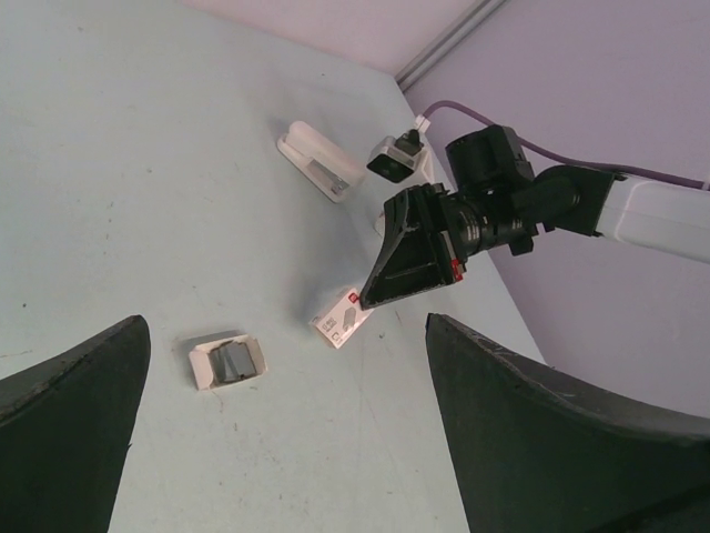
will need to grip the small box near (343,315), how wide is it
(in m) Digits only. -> 0.034
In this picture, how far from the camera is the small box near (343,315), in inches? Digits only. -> 17.2
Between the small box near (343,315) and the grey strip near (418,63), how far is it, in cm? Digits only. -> 64.3
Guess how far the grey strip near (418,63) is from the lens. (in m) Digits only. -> 0.883
